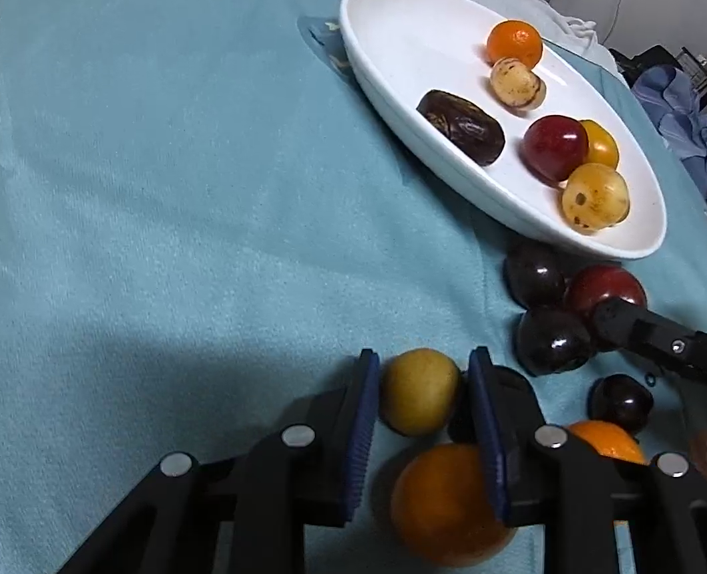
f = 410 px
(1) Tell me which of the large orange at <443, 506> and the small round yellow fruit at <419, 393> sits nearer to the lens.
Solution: large orange
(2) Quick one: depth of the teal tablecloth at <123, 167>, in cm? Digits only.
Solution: 13.1
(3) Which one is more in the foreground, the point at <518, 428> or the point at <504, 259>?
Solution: point at <518, 428>
